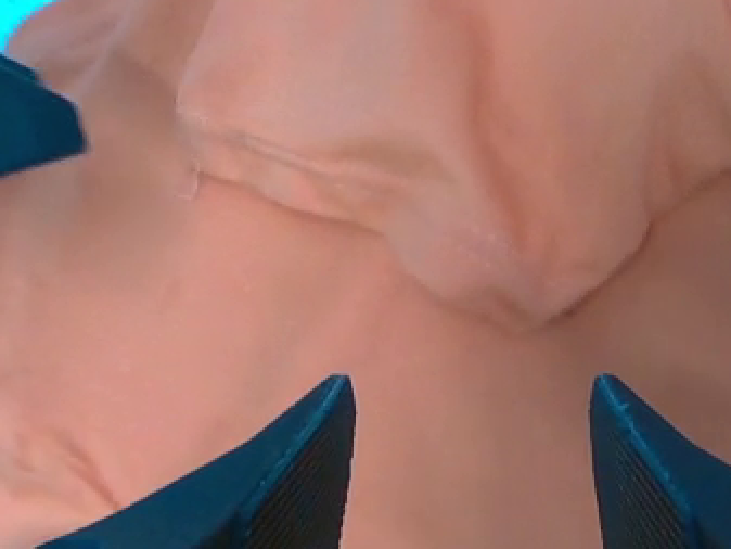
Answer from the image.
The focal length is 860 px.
Question: how much farther is the spot at (270, 168) compared to the spot at (447, 5)
(Unit: cm) Reply in plain English.
Answer: 4 cm, approximately.

Question: How much farther into the scene does the spot at (213, 426) lie than the spot at (716, 183)? (Unit: cm) Reply in plain English.
Answer: Around 9 cm deeper.

Question: Straight-line distance, the spot at (165, 135) to the spot at (716, 183)? (Unit: cm) Reply in plain English.
Answer: I'd say 17 cm.

Question: Does the spot at (165, 135) fall at a range of less than 60 cm from the camera? Return a boolean.
Answer: true

Question: How far into the scene is the spot at (200, 72), counting from the camera? (Unit: cm) Reply in plain English.
Answer: The spot at (200, 72) sits about 26 cm away.

Question: Could you work out the distance between the spot at (270, 168) and the spot at (447, 5)? (Unit: cm) Reply in plain English.
Answer: ~7 cm

Question: Find the depth of the spot at (61, 354). (Unit: cm) Reply in plain English.
Answer: 30 cm, roughly.

